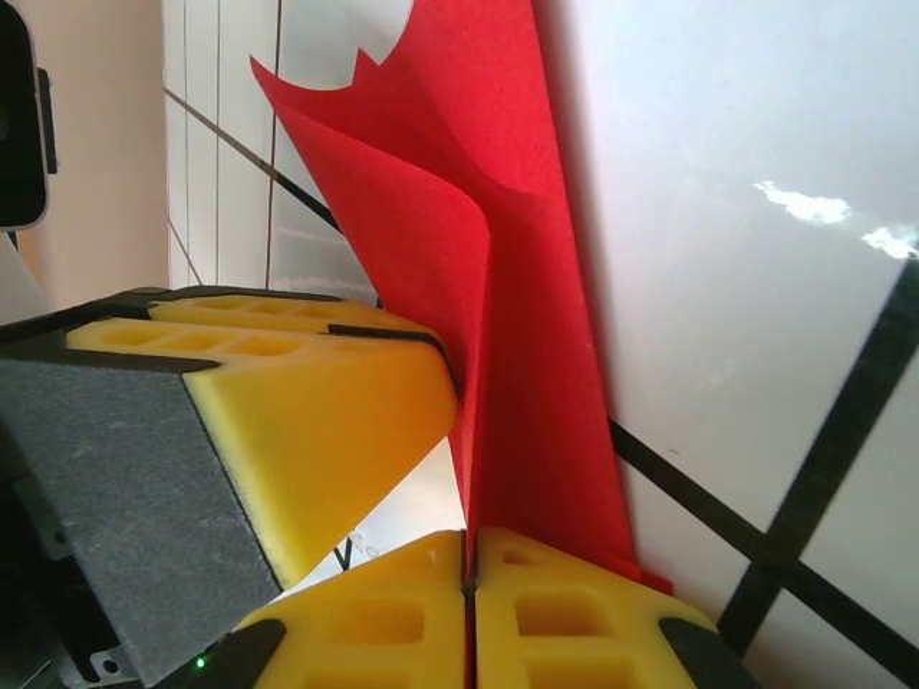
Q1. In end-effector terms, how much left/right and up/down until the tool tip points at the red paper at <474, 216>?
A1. right by 0.0 inches, up by 2.0 inches

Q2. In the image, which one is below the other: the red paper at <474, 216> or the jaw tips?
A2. the jaw tips

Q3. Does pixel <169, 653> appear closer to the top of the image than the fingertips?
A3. no

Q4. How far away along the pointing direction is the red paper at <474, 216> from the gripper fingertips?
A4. 1.0 inches

